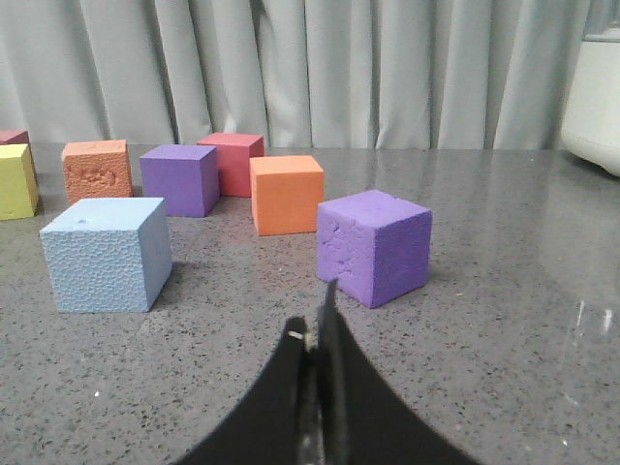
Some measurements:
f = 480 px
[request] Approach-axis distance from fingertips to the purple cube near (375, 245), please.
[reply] 0.180m
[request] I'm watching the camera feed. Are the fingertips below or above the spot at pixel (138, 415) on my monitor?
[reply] above
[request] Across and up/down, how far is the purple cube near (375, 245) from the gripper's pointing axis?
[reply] 0.039m right; 0.050m down
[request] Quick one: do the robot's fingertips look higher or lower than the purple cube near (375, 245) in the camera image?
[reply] lower
